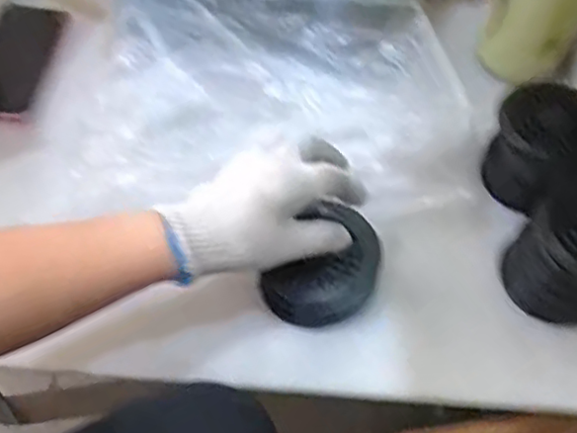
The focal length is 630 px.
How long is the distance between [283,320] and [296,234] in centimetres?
9.9

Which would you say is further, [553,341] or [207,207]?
[553,341]

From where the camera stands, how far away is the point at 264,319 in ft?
1.785

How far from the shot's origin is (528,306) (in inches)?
22.34

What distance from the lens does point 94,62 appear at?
24.14 inches

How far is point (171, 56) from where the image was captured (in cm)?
57.7

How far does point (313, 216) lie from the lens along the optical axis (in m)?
0.490

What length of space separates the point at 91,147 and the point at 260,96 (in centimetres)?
16.4

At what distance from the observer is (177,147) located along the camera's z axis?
56.0cm

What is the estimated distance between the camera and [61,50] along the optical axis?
0.676m

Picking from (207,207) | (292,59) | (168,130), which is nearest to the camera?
(207,207)

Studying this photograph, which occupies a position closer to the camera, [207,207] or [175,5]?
[207,207]

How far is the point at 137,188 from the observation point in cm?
54.7

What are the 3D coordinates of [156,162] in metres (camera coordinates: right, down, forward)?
(-0.117, -0.048, 0.552)

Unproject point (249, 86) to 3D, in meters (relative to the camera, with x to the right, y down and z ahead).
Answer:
(-0.038, -0.125, 0.601)

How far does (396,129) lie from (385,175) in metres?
0.045

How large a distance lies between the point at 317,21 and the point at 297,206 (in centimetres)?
23.9

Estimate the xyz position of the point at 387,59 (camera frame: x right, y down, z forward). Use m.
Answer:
(0.093, -0.146, 0.585)

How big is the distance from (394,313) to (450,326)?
0.175ft

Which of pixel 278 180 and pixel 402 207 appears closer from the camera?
pixel 278 180

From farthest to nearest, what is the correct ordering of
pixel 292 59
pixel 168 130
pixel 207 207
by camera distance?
pixel 292 59
pixel 168 130
pixel 207 207

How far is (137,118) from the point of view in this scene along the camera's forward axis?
1.789 feet

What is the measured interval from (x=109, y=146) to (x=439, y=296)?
1.084 ft
